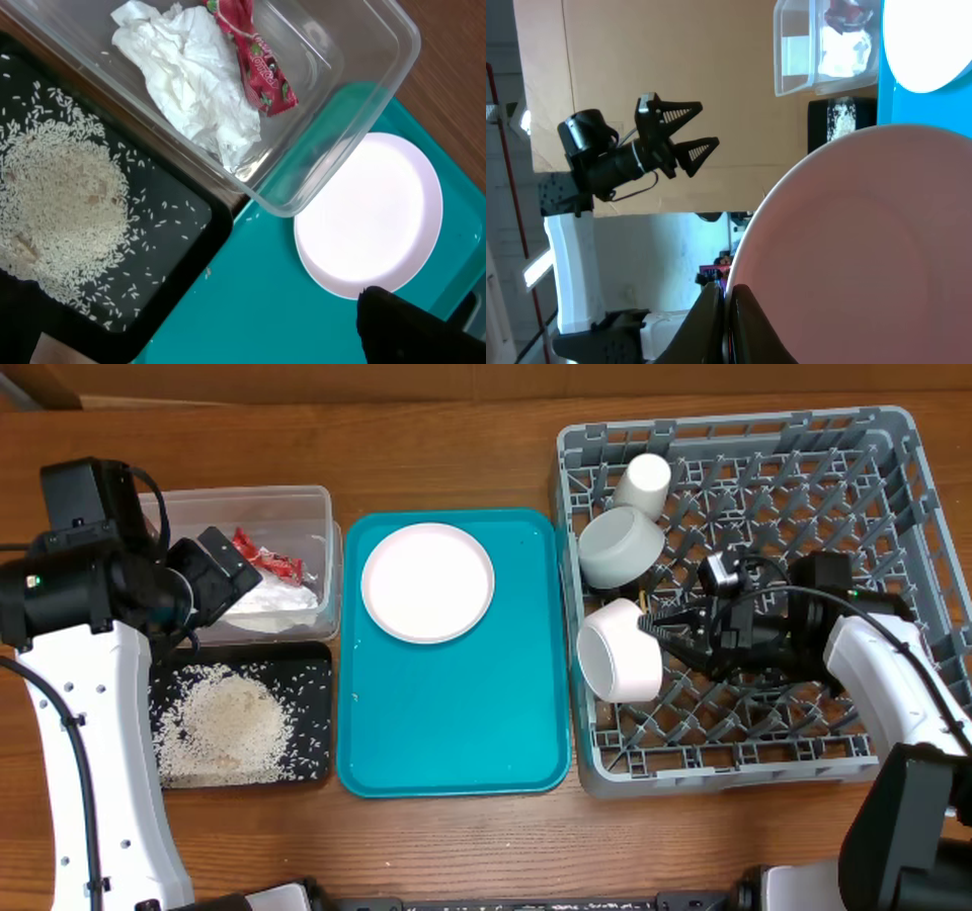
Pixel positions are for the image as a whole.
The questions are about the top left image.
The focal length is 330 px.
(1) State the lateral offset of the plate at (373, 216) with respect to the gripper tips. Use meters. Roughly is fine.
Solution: It's 0.20 m to the right.
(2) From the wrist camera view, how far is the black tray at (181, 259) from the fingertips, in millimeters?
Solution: Distance is 253 mm.
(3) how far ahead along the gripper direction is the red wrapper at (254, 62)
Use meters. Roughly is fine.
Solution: The red wrapper at (254, 62) is 0.23 m ahead.
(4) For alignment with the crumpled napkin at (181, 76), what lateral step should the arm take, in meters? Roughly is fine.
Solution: Just about 0.02 m to the left.
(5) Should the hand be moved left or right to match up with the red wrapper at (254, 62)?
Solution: I'm going with right.
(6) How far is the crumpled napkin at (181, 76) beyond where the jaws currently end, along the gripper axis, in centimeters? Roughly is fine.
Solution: Around 23 cm to go.
